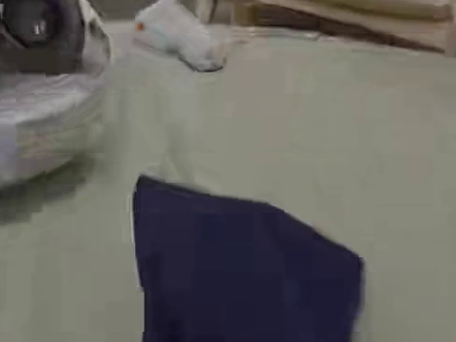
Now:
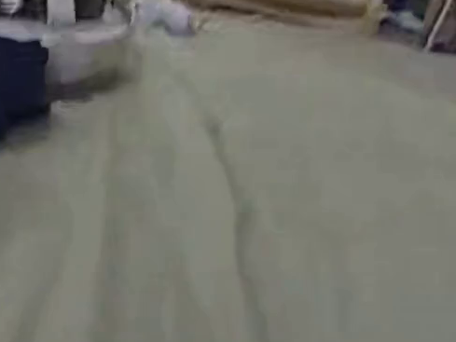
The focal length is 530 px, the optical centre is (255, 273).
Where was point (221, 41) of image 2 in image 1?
[250, 80]
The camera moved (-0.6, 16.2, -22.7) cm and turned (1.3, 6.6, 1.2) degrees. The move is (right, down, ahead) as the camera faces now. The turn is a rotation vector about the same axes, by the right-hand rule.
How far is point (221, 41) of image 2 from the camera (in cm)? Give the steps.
Same point in image 1: (250, 80)
Lens distortion: too large to triangulate
Depth by eye ≈ 70.2 cm
